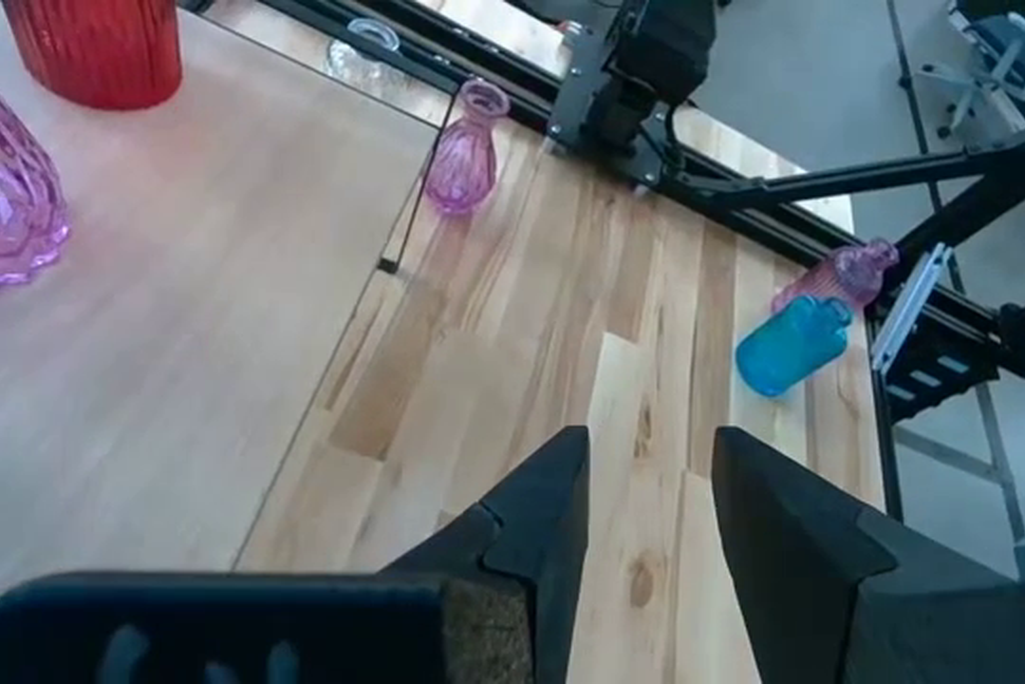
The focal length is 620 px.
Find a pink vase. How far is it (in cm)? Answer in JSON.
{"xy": [462, 162], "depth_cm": 48.8}
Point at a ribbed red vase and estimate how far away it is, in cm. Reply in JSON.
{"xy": [95, 44], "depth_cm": 25.5}
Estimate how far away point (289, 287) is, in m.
0.277
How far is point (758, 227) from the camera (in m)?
0.693
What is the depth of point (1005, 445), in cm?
224.6
